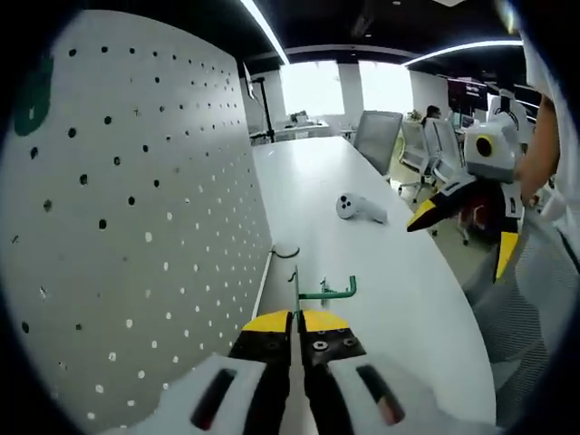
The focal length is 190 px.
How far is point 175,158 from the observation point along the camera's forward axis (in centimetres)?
12.4

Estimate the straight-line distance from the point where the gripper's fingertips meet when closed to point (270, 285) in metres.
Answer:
0.204

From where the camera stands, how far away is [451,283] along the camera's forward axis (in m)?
0.237

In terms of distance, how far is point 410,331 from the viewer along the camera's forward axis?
19.6cm

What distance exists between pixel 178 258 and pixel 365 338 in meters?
0.240

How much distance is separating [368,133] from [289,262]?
41.49 inches

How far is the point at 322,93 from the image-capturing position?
4.390 m

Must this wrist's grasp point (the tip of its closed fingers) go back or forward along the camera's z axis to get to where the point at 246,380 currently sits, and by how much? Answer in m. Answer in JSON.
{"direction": "back", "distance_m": 0.080}

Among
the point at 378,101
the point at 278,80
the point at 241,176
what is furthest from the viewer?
the point at 378,101

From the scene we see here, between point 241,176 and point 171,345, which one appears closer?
point 171,345

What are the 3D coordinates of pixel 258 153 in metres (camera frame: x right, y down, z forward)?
(-0.258, -0.519, 1.386)

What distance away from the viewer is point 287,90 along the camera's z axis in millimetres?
4324

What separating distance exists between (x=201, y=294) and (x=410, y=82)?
6.808 meters

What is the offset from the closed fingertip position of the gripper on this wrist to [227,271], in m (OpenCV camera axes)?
(-0.070, 0.006, 0.079)

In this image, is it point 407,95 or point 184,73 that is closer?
point 184,73

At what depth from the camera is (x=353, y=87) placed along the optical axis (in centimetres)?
427.6

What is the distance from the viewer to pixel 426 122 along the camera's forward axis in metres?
1.310

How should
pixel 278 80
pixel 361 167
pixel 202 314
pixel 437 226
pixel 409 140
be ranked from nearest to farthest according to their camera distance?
1. pixel 202 314
2. pixel 361 167
3. pixel 437 226
4. pixel 409 140
5. pixel 278 80

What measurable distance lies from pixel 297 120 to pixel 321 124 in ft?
1.726

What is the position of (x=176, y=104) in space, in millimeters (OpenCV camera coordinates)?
(-95, -96, 114)

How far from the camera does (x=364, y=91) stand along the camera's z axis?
4307 mm

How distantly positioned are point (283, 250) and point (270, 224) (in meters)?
0.115

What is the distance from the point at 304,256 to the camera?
1.209 ft

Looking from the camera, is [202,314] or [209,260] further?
[209,260]

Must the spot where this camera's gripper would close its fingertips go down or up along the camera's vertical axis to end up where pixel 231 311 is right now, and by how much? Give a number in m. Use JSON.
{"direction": "down", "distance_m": 0.054}

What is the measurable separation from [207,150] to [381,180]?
62.9 centimetres

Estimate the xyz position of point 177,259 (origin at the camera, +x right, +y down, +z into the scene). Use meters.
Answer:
(-0.087, 0.029, 0.124)
